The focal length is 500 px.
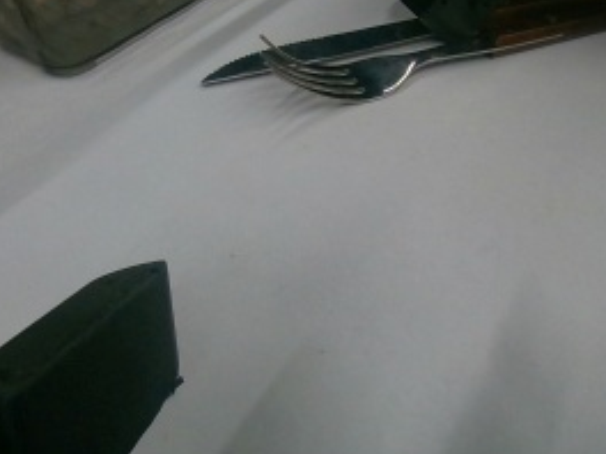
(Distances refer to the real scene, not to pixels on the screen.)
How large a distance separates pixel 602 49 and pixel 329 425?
0.716 feet

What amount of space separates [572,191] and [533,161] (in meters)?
0.02

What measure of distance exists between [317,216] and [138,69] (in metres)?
0.10

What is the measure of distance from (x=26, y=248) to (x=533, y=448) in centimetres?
14.8

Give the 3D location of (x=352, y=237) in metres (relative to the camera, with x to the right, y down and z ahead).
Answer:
(0.016, 0.003, 0.155)

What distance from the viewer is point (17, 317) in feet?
0.45

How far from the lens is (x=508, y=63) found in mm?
215

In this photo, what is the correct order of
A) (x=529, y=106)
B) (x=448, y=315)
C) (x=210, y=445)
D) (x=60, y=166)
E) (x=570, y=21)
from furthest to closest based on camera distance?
(x=570, y=21), (x=529, y=106), (x=60, y=166), (x=448, y=315), (x=210, y=445)

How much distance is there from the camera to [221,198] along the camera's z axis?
16.4cm

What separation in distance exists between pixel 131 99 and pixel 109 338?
0.459ft

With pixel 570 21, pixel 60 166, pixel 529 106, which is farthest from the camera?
pixel 570 21

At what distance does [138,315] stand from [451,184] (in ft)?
0.40

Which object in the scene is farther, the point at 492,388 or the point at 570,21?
the point at 570,21

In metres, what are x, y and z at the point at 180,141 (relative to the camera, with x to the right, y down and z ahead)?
(-0.042, -0.030, 0.180)

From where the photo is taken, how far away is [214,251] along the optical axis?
15.2 cm

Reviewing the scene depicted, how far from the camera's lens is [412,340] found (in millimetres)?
133

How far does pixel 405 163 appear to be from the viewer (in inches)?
6.88

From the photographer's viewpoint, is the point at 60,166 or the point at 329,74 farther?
the point at 329,74

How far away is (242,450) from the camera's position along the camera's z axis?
11.6 centimetres

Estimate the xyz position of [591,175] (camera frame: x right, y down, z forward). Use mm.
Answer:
(106, -19, 172)

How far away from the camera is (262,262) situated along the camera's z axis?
0.15m

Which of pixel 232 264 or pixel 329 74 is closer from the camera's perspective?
pixel 232 264

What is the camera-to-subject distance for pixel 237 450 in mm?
116
